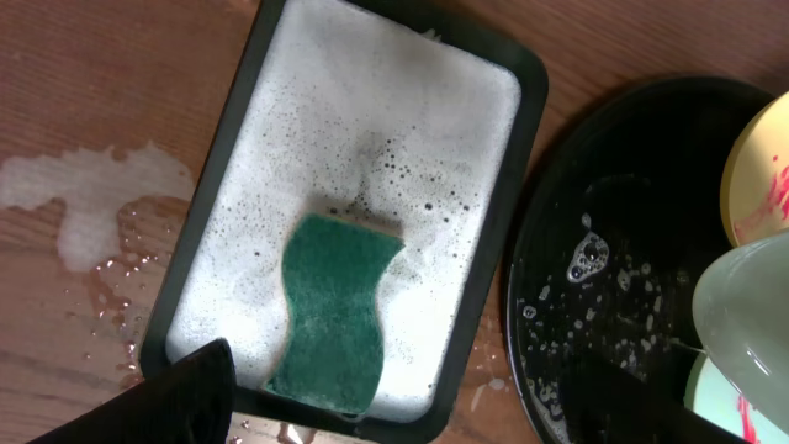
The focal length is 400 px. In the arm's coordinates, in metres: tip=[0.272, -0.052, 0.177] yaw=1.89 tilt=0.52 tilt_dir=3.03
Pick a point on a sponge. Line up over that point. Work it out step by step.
Sponge: pixel (335, 307)
Spot straight below the gripper: (335, 280)
Offset right in the picture ≈ 0.001 m
Offset up in the picture ≈ -0.017 m
Picture right, in the arm's axes = (cos(yaw), sin(yaw)) = (cos(1.89), sin(1.89)) = (-0.314, 0.949)
Picture up, in the arm's axes = (-sin(yaw), cos(yaw)) = (-0.949, -0.314)
Move = offset right × picture right + offset up × picture up = 0.001 × (-0.314, 0.949) + (-0.017) × (-0.949, -0.314) = (0.016, 0.006) m
Goal = tip + move = (0.272, -0.052) + (0.016, 0.006) = (0.288, -0.046) m
Distance to move = √(0.016² + 0.006²) = 0.017 m
Lined up before moving (within 0.02 m)? 0.017 < 0.02, so yes
